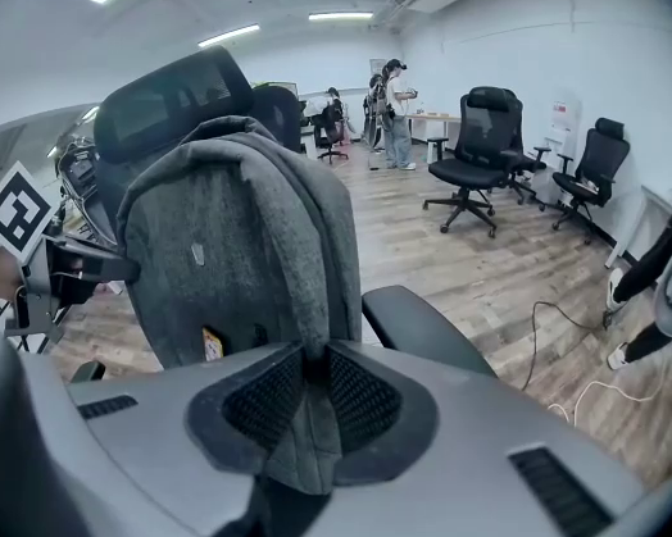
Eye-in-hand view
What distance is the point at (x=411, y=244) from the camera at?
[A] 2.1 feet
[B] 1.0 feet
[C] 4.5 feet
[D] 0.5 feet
C
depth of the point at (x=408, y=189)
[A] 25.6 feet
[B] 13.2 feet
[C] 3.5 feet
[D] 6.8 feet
D
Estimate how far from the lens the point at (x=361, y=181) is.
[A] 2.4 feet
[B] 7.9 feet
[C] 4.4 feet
B
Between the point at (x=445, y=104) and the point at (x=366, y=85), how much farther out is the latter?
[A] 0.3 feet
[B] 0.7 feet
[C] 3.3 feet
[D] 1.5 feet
C
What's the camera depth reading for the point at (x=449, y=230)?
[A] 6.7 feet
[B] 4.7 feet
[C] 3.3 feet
B
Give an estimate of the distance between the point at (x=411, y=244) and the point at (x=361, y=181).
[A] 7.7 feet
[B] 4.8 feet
B
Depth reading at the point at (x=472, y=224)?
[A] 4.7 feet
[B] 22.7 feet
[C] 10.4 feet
A
